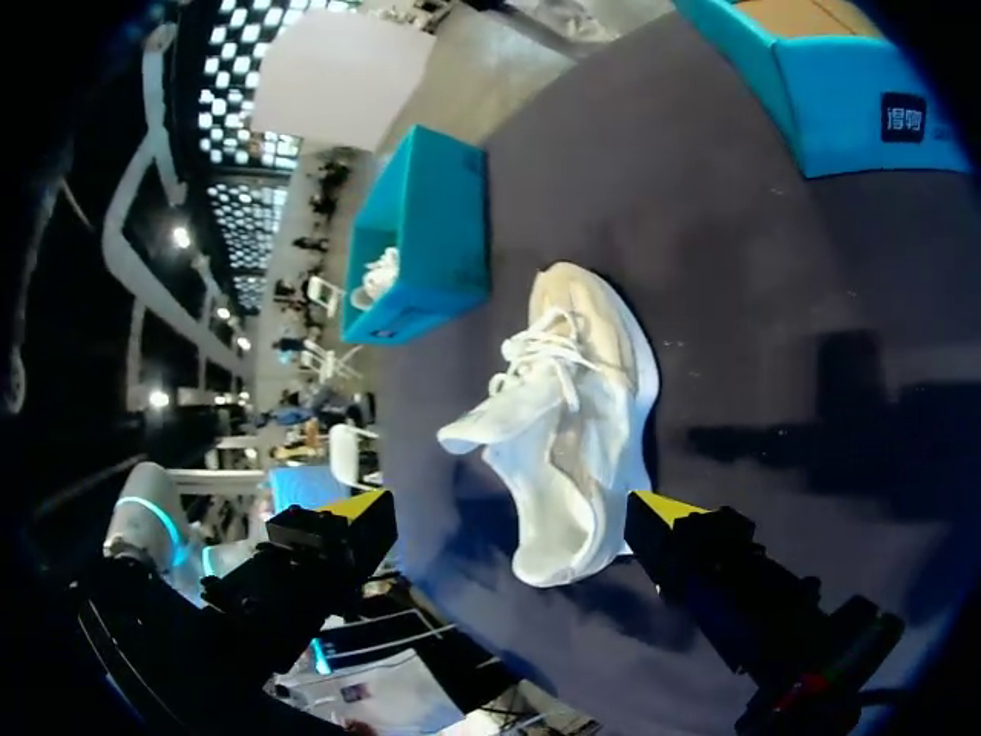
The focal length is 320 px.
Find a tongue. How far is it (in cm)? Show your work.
Position in the image: (532, 397)
Edges: (448, 451), (557, 380)
Span in pixels = sqrt((557 - 448)^2 + (451 - 380)^2) = 130 px
Physical span ≈ 9.2 cm
Distance from the camera = focal length * physical span / span in pixels = 320 * 9.2 / 130 = 22.6 cm
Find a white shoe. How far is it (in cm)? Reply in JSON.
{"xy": [379, 279], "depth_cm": 52.3}
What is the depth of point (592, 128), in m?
0.30
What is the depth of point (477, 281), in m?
0.44
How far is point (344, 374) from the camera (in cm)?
428.2
